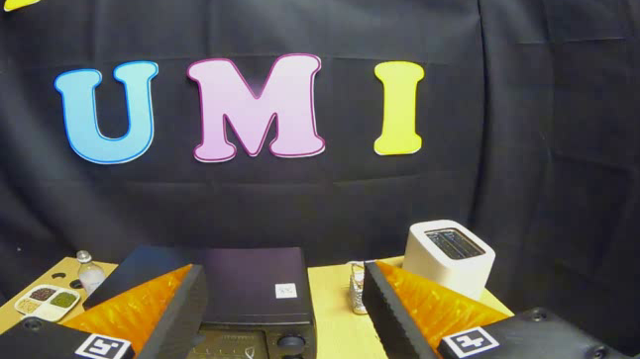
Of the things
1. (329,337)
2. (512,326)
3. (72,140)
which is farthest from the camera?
(72,140)

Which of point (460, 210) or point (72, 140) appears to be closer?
point (72, 140)

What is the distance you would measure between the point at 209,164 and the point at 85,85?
434 millimetres

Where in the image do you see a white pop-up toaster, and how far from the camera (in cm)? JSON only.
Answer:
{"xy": [449, 257], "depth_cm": 53.7}

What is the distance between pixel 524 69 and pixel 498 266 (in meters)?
0.77

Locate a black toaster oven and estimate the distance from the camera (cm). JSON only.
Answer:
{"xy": [252, 311], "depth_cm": 38.4}

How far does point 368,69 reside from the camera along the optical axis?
84.1 cm

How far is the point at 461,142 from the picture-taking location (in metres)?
0.96

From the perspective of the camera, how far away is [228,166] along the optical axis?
2.719 ft

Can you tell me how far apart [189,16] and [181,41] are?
0.271 ft

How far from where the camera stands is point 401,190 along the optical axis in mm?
950

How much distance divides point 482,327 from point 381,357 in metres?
0.50

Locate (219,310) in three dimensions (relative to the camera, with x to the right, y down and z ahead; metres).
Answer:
(-0.123, 0.201, 0.380)

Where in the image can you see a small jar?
(357,289)

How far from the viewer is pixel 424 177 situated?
0.96m

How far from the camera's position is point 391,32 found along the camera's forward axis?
83.1cm

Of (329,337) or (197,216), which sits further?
(197,216)

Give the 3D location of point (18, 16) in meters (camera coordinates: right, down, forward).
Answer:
(-0.911, -0.536, 0.526)

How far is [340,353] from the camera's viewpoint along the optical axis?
497 millimetres

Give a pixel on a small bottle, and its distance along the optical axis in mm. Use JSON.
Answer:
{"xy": [91, 274], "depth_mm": 478}

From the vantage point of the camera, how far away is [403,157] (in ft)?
3.04
